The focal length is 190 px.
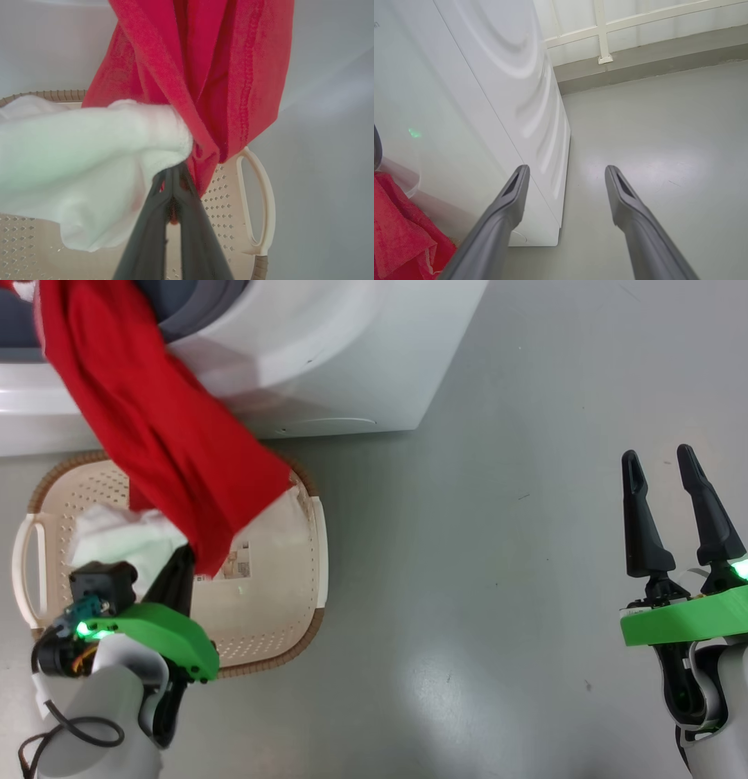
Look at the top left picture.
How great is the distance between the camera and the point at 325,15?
0.559ft

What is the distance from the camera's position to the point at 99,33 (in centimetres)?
15.8

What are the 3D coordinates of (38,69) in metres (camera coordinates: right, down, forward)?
(-0.151, -0.072, 0.183)

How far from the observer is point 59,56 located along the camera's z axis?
17.2 cm

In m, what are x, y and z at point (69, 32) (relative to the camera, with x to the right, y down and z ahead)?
(-0.097, -0.090, 0.152)

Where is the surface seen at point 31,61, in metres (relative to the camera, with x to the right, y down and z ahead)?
(-0.149, -0.076, 0.171)

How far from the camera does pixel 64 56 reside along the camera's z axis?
6.80 inches

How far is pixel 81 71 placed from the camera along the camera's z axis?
0.639 feet

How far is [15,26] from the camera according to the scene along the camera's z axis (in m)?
0.14

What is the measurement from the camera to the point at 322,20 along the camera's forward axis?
0.18 metres

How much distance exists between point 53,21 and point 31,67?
6.6cm

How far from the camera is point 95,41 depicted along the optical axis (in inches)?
6.46

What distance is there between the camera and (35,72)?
185 millimetres

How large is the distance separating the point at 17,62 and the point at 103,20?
100 millimetres
